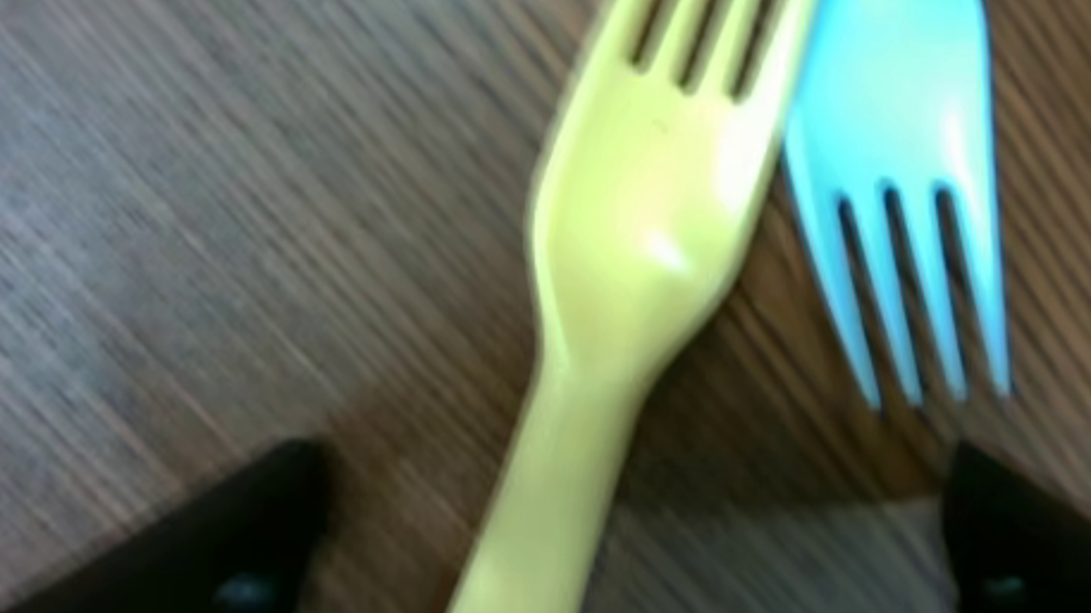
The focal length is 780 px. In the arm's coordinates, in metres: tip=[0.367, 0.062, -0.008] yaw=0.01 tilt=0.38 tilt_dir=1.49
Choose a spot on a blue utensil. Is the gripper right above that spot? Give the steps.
Blue utensil: pixel (889, 127)
Where the gripper would land: (626, 476)
Offset right in the picture: about 0.031 m
Offset up in the picture: about 0.043 m
Picture right, in the arm's axes = (cos(yaw), sin(yaw)) = (cos(0.01), sin(0.01)) = (1.000, 0.010)
Picture up, in the arm's axes = (-sin(yaw), cos(yaw)) = (-0.010, 1.000)
Move = offset right * picture right + offset up * picture up = 0.031 * (1.000, 0.010) + 0.043 * (-0.010, 1.000) = (0.031, 0.043) m
Goal = tip + move = (0.367, 0.062) + (0.031, 0.043) = (0.398, 0.105) m
Length of the move = sqrt(0.031^2 + 0.043^2) = 0.053 m
Lined up (within 0.02 m)? 0.053 >= 0.02, so no
